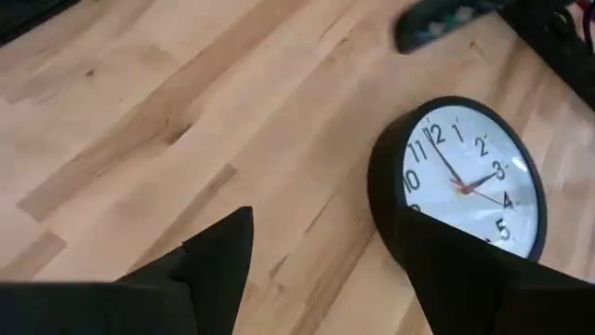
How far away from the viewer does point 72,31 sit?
9.66 inches

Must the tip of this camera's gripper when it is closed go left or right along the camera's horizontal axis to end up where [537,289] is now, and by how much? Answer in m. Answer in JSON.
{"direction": "right", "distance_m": 0.032}

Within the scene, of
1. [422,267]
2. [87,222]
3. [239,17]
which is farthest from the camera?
[239,17]

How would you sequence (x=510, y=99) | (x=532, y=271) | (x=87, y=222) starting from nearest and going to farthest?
(x=532, y=271) → (x=87, y=222) → (x=510, y=99)

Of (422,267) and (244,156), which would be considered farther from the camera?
(244,156)

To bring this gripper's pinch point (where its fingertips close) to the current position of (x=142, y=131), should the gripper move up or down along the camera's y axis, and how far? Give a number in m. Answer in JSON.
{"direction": "up", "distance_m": 0.051}

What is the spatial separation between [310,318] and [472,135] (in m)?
0.274

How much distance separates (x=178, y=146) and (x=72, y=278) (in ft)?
0.396

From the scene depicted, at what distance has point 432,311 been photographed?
0.082m

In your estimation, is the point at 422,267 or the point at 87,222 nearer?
the point at 422,267

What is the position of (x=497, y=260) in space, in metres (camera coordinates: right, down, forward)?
(0.044, 0.020, 0.067)

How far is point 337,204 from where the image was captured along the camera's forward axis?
292 millimetres

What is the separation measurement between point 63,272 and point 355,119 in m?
0.286

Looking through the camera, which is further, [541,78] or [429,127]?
[541,78]

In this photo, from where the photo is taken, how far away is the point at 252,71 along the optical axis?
0.297 metres

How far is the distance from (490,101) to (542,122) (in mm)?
102

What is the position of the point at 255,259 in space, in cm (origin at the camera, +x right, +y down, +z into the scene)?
(-3.7, 7.4, 25.3)

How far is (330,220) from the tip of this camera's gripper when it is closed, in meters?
0.179

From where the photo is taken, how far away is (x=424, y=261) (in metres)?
0.086

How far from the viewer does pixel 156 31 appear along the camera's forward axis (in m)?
0.271

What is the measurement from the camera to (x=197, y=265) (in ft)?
0.206

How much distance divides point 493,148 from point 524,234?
0.104m

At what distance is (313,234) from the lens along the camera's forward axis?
0.906 feet

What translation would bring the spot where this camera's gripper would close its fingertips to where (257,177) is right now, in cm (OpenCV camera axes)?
(-4.8, -1.3, 16.3)

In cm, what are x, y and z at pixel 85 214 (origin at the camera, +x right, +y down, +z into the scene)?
(-16.0, 3.3, 22.3)

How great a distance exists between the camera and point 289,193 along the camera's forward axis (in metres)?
0.279

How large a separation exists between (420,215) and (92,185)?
0.238 m
